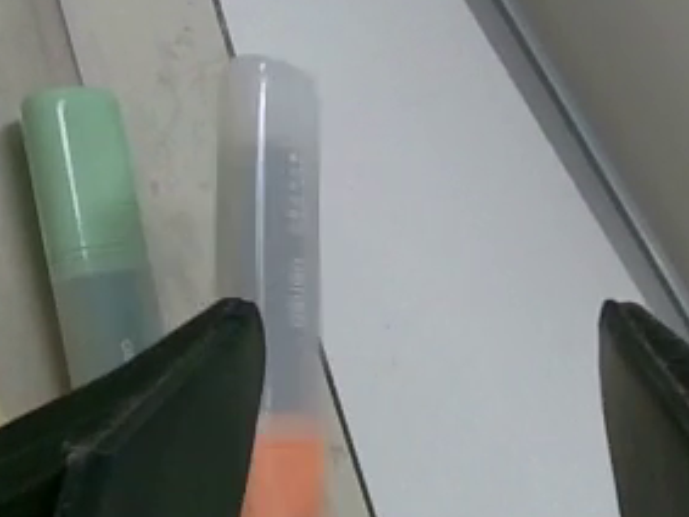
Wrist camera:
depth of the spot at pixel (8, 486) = 3 inches
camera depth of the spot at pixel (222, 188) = 8 inches
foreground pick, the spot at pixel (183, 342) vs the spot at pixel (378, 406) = The spot at pixel (183, 342)
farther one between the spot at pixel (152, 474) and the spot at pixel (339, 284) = The spot at pixel (339, 284)
